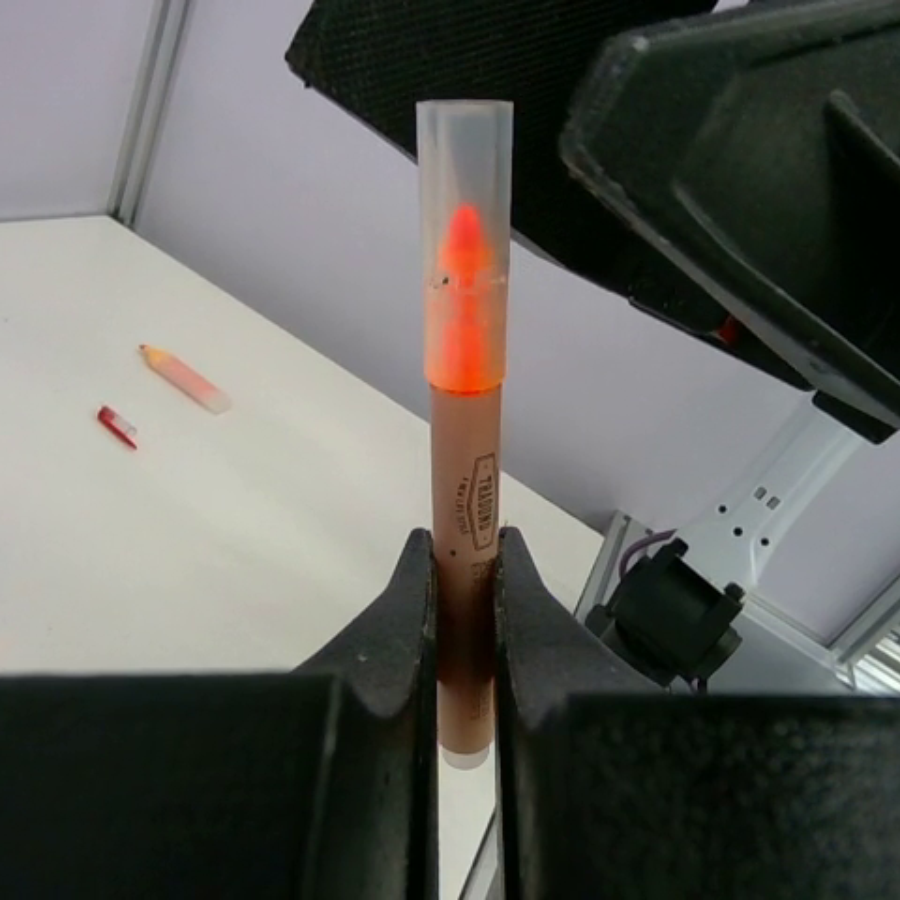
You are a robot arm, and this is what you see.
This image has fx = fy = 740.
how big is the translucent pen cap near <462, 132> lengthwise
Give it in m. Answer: Approximately 0.037 m.
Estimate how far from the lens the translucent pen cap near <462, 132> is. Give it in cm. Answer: Approximately 9.0 cm.
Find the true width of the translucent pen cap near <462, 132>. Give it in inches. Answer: Approximately 0.5 in.
